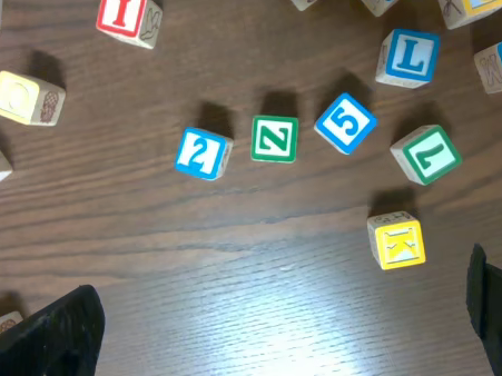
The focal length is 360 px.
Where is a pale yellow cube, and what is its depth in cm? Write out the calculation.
Position in the image: (27, 99)
Endpoints: (20, 122), (35, 78)
Size in the image = √((35 - 20)² + (122 - 78)²) = 46 px
Actual size ≈ 3.3 cm
Depth = focal length · actual size / size in the image = 360 · 3.3 / 46 = 25.8 cm
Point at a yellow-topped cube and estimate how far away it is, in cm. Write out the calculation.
Position in the image: (393, 227)
Endpoints: (371, 245), (421, 235)
Size in the image = √((421 - 371)² + (245 - 235)²) = 51 px
Actual size ≈ 3.4 cm
Depth = focal length · actual size / size in the image = 360 · 3.4 / 51 = 24.0 cm
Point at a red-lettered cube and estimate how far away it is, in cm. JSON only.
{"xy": [128, 15], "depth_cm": 23.8}
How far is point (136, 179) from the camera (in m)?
0.280
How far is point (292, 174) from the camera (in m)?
0.274
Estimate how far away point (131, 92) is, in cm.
27.3
